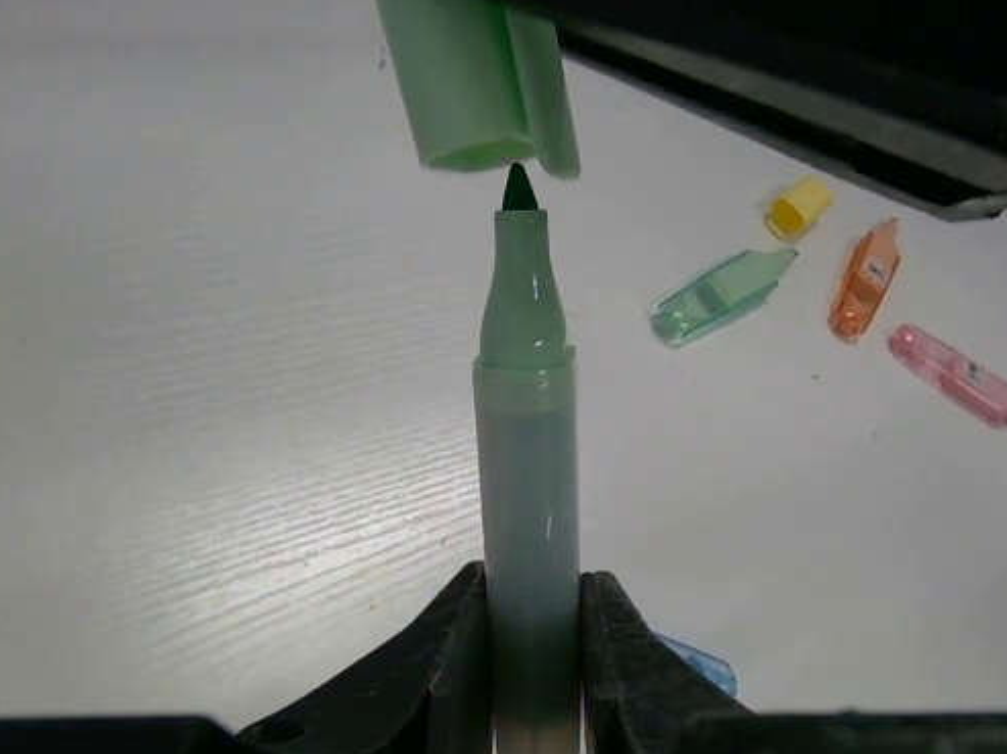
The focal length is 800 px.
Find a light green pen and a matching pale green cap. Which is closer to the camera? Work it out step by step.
Light green pen: pixel (722, 295), depth ≈ 39.8 cm
Matching pale green cap: pixel (472, 78), depth ≈ 9.3 cm
Compare the depths: 9.3 < 39.8
Answer: matching pale green cap
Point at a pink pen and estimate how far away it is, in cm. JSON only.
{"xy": [963, 379], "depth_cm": 45.8}
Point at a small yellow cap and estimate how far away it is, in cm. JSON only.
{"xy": [797, 207], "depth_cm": 44.6}
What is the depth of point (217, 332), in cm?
29.6
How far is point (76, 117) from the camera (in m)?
0.31
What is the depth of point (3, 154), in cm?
28.9
